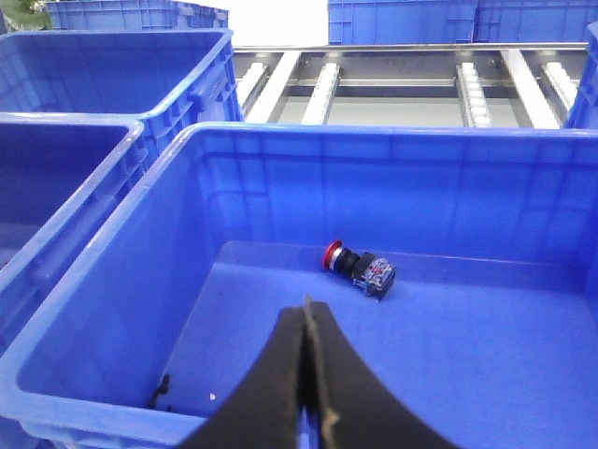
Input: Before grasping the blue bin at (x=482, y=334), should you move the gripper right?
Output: Yes.
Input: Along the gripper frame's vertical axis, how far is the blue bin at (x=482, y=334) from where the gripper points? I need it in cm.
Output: 19.3 centimeters down.
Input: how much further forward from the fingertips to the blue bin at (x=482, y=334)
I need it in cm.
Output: Approximately 27.9 centimeters.
